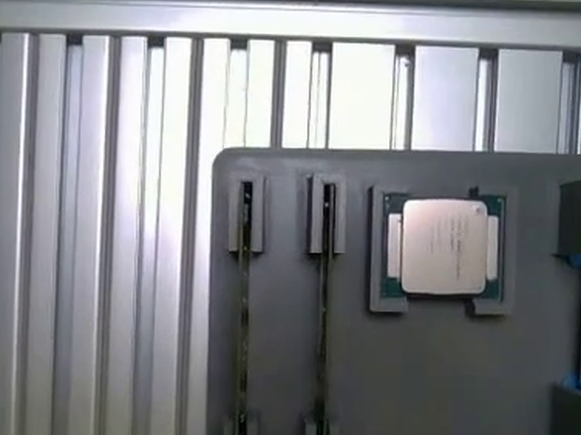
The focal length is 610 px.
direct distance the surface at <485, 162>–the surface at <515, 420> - 12.1 cm
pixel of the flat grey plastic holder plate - <430, 417>
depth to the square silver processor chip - 27.8 cm
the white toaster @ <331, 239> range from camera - White toaster not found
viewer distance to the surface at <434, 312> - 28.8 cm
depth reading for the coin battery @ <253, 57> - Not visible
